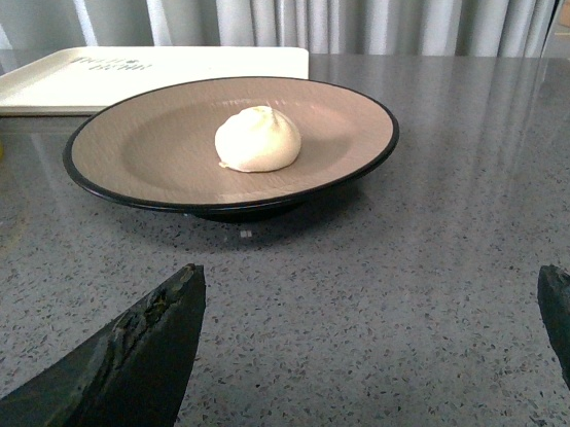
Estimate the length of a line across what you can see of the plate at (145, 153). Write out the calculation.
True size ≈ 20.2 cm
Edges: (65, 148), (393, 148)
Size in pixels = 393 - 65 = 328 px
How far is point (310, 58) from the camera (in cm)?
66.6
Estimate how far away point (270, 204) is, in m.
0.20
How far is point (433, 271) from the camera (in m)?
0.23
